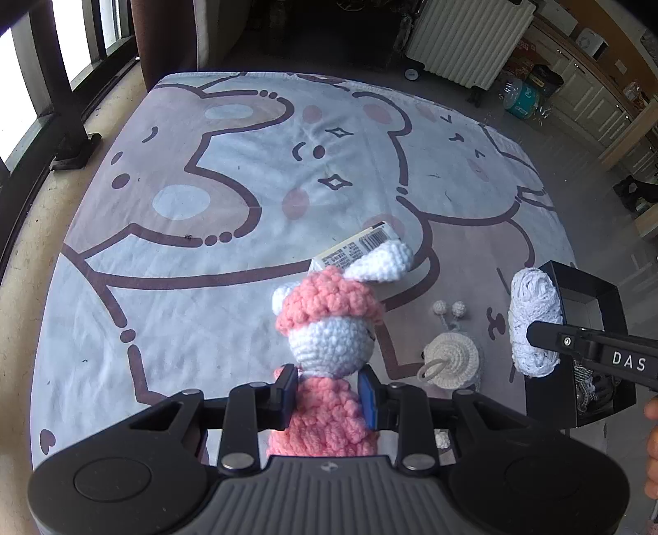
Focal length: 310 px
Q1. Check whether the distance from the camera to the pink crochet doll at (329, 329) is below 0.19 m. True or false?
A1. True

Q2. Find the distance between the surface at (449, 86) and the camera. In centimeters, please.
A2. About 89.6 cm from the camera.

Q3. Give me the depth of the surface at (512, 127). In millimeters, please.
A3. Around 903 mm.

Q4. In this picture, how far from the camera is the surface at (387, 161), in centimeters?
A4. The camera is 35.3 cm from the surface at (387, 161).

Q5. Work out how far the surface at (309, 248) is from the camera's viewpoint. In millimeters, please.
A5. 278 mm from the camera.

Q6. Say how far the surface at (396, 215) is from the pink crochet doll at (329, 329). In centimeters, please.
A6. Roughly 22.3 cm in a straight line.

